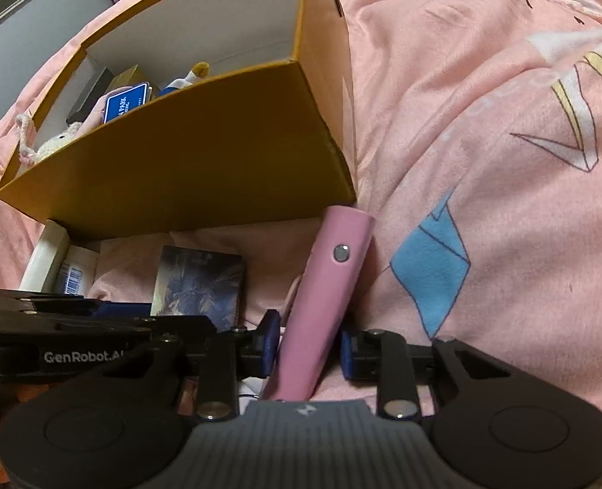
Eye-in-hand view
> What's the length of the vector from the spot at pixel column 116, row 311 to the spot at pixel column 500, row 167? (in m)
0.216 m
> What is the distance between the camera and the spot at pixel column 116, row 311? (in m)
0.176 m
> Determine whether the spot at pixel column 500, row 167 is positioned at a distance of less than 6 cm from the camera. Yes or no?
No
